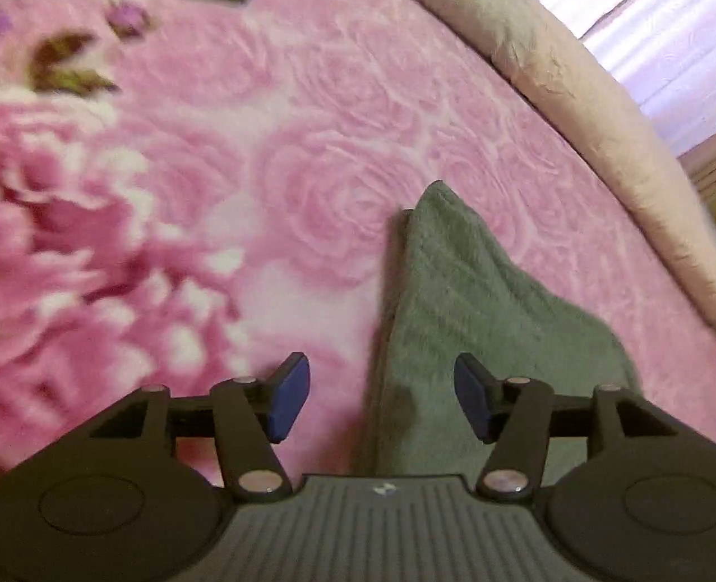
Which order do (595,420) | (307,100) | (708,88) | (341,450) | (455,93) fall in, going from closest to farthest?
(595,420) → (341,450) → (307,100) → (455,93) → (708,88)

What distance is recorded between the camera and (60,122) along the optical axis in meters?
0.144

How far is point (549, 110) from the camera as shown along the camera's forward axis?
559 mm

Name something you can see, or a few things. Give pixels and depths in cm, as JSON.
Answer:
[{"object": "folded grey-green garment", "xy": [481, 317], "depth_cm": 21.8}, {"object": "pink floral bedspread", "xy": [291, 171], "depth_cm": 21.7}]

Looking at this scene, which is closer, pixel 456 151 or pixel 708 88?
pixel 456 151

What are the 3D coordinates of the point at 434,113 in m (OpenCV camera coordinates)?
(0.069, -0.161, 0.353)

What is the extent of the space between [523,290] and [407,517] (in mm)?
225

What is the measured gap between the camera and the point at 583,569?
0.134 ft

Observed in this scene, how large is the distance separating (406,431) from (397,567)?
0.419 feet

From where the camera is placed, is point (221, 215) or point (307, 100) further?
point (307, 100)

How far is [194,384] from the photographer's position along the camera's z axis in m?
0.144

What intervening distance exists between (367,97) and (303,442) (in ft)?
0.829

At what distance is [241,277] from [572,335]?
9.14 inches

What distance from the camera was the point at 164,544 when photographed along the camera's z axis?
0.156 feet

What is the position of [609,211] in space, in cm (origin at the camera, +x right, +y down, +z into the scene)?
(40.2, -12.2, 57.5)

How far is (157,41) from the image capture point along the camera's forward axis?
197 millimetres

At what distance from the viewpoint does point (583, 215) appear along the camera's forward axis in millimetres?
497

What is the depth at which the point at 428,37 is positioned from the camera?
1.469 feet
